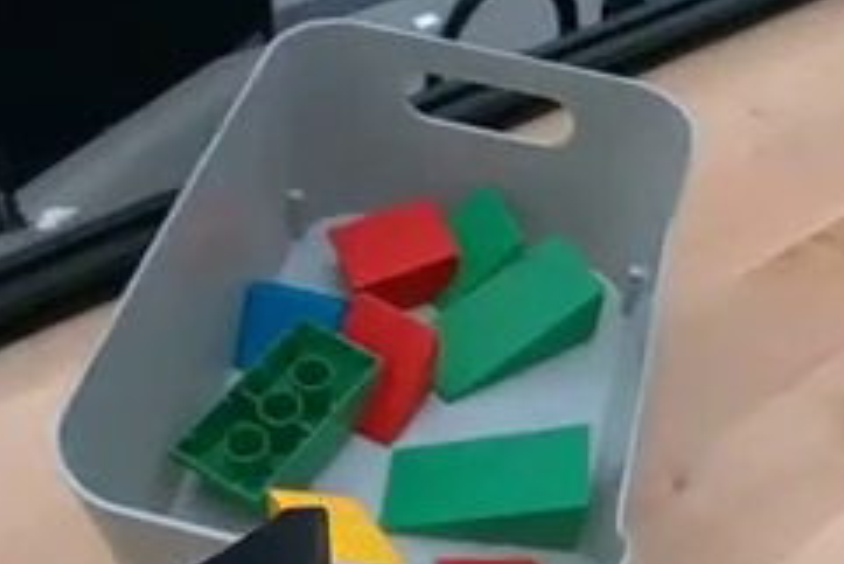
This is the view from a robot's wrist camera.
<question>length the green studded block located at x=267, y=439 please
Options: 10.6 cm | 3.8 cm | 17.6 cm | 6.3 cm</question>
<answer>6.3 cm</answer>
<question>At what distance from the camera does the green studded block located at x=267, y=439 appear?
Options: 34.1 cm | 7.8 cm | 71.1 cm | 16.4 cm</question>
<answer>34.1 cm</answer>
